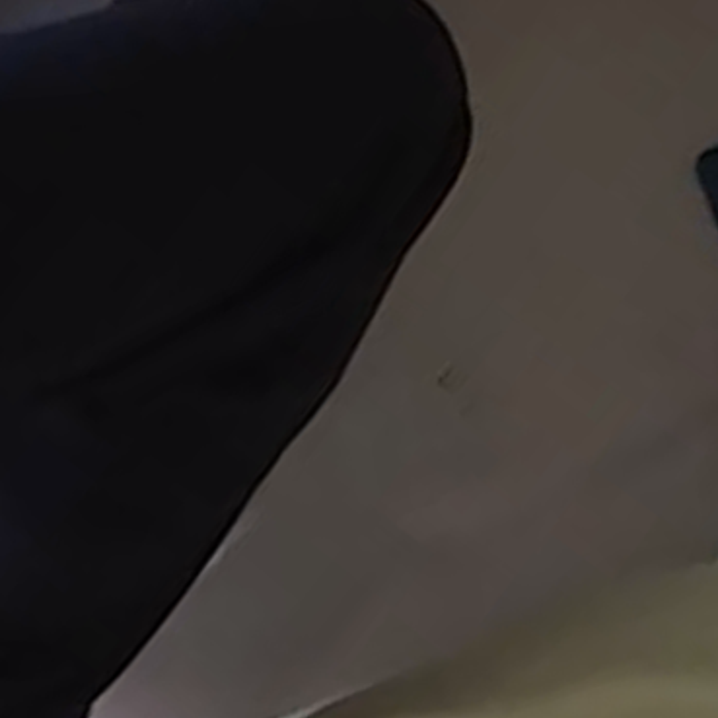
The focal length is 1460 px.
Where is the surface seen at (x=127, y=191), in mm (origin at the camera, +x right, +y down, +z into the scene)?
(-108, -78, 674)

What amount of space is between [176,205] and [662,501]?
0.658 meters

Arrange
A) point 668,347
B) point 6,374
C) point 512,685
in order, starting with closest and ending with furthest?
point 6,374 → point 512,685 → point 668,347

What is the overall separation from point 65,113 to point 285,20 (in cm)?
11.1

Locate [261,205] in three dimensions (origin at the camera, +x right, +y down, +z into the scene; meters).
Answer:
(-0.045, -0.072, 0.677)

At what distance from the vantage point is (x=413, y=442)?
1221mm

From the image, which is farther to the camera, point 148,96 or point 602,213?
point 602,213

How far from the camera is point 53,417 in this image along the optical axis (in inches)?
25.79

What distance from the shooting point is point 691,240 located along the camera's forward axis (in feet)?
4.309

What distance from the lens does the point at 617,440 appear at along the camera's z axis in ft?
4.050

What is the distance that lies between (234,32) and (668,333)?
27.70 inches

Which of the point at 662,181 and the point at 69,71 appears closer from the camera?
the point at 69,71

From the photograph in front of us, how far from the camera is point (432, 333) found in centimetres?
127.8

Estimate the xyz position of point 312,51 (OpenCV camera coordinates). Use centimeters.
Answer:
(-2.2, -14.2, 67.1)

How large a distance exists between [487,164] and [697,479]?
338 millimetres

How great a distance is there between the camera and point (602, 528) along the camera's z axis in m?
1.190

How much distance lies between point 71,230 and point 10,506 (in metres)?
0.129

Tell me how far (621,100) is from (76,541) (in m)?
0.831

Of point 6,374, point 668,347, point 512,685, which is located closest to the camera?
point 6,374

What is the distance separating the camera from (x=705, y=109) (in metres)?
1.329

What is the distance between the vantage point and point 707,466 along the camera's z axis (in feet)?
4.032

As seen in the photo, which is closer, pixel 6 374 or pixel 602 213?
pixel 6 374

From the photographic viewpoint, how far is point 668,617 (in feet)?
2.461
